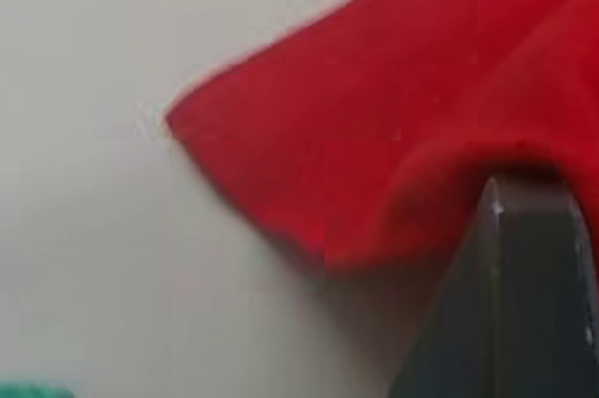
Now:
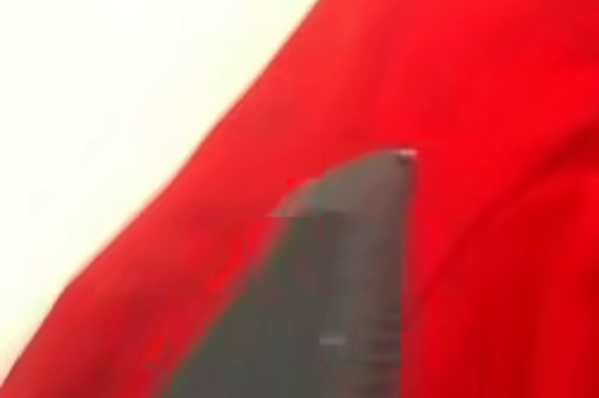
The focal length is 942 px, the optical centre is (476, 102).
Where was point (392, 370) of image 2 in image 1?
on the gripper
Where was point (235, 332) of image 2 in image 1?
on the gripper
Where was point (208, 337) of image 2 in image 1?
on the gripper
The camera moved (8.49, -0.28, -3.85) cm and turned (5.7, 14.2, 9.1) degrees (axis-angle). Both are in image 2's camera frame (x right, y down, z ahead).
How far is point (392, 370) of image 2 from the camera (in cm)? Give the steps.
In image 1: it moves with the camera, so can't triangulate
Depth ≈ 7.9 cm
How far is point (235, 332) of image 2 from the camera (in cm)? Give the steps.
In image 1: it moves with the camera, so can't triangulate
Depth ≈ 6.5 cm
